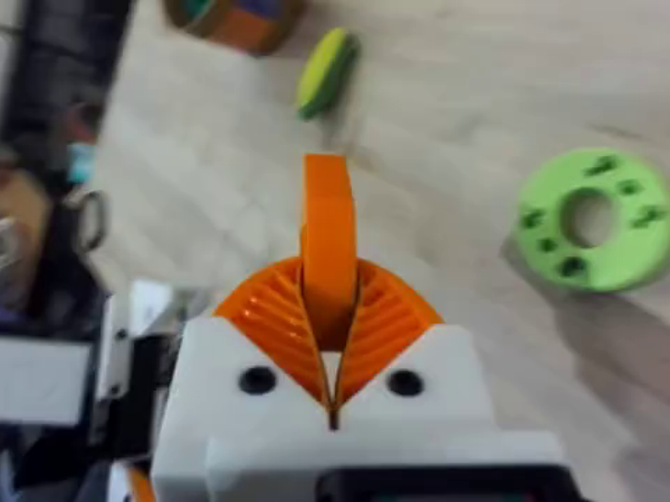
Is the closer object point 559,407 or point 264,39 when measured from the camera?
point 559,407

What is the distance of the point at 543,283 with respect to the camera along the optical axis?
347 mm

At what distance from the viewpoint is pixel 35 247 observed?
1330 millimetres

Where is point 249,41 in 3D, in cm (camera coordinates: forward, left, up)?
(53.4, 9.1, 22.2)

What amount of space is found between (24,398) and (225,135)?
373 mm

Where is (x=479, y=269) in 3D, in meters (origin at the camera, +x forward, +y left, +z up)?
(0.380, -0.106, -0.014)

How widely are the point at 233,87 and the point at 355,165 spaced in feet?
0.78

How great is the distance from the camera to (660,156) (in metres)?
0.31

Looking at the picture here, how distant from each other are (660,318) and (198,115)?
563 mm

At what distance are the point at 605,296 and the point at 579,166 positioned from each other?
0.08m

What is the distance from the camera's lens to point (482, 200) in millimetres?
384

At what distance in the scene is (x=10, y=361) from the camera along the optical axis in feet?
1.15

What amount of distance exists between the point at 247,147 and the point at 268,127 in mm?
39

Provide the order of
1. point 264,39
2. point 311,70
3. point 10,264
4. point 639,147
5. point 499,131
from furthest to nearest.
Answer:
point 10,264
point 264,39
point 311,70
point 499,131
point 639,147

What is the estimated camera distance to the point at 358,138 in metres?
0.47

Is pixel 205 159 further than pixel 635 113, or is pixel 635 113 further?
pixel 205 159

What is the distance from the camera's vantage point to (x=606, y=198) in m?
0.32

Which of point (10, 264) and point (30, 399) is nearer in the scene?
point (30, 399)

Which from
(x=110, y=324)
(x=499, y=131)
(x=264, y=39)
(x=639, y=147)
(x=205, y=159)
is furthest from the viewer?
(x=205, y=159)

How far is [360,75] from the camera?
0.48 meters

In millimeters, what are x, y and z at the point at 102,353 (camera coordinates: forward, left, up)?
(353, 163, -72)

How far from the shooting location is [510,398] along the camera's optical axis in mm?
352

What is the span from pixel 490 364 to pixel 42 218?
1.32 m
